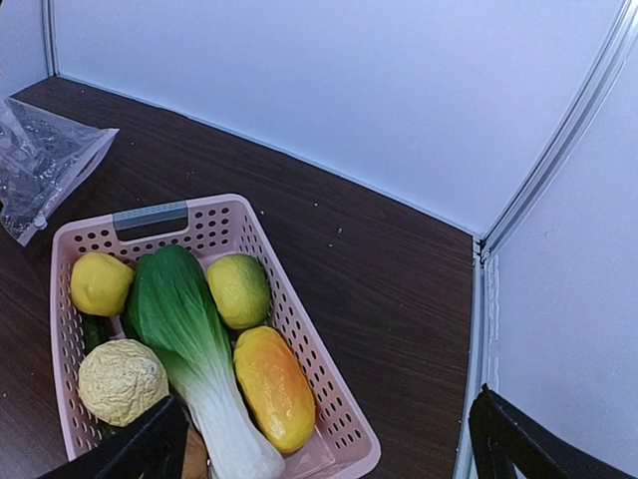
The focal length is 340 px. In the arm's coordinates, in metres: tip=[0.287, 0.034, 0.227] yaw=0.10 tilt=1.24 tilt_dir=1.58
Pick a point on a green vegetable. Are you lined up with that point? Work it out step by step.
Green vegetable: pixel (171, 311)
Where the gripper would land if lowered vertically: below the picture
Error right in the picture ~ -0.096 m
Error up in the picture ~ 0.118 m
Picture right, in the arm's axes = (cos(yaw), sin(yaw)) = (cos(0.10), sin(0.10)) = (0.995, 0.100)
Picture up, in the arm's axes = (-sin(yaw), cos(yaw)) = (-0.100, 0.995)
Move = error right * picture right + error up * picture up = -0.096 * (0.995, 0.100) + 0.118 * (-0.100, 0.995) = (-0.107, 0.108) m
Goal = tip + move = (0.287, 0.034) + (-0.107, 0.108) = (0.180, 0.142) m
Length of the move = sqrt((-0.107)**2 + 0.108**2) = 0.152 m
Lined up (within 0.02 m)? 0.152 >= 0.02, so no
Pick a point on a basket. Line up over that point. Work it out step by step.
Basket: pixel (220, 225)
Where the gripper would land if lowered vertically: below the picture
Error right in the picture ~ -0.077 m
Error up in the picture ~ 0.242 m
Picture right, in the arm's axes = (cos(yaw), sin(yaw)) = (cos(0.10), sin(0.10)) = (0.995, 0.100)
Picture up, in the arm's axes = (-sin(yaw), cos(yaw)) = (-0.100, 0.995)
Move = error right * picture right + error up * picture up = -0.077 * (0.995, 0.100) + 0.242 * (-0.100, 0.995) = (-0.101, 0.233) m
Goal = tip + move = (0.287, 0.034) + (-0.101, 0.233) = (0.186, 0.267) m
Length of the move = sqrt((-0.101)**2 + 0.233**2) = 0.254 m
Lined up before the move (within 0.02 m)? 0.254 >= 0.02, so no
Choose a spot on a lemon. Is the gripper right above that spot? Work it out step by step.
Lemon: pixel (101, 278)
Where the gripper would land if lowered vertically: below the picture
Error right in the picture ~ -0.169 m
Error up in the picture ~ 0.131 m
Picture right, in the arm's axes = (cos(yaw), sin(yaw)) = (cos(0.10), sin(0.10)) = (0.995, 0.100)
Picture up, in the arm's axes = (-sin(yaw), cos(yaw)) = (-0.100, 0.995)
Move = error right * picture right + error up * picture up = -0.169 * (0.995, 0.100) + 0.131 * (-0.100, 0.995) = (-0.181, 0.113) m
Goal = tip + move = (0.287, 0.034) + (-0.181, 0.113) = (0.106, 0.147) m
Length of the move = sqrt((-0.181)**2 + 0.113**2) = 0.213 m
Lined up (within 0.02 m)? 0.213 >= 0.02, so no
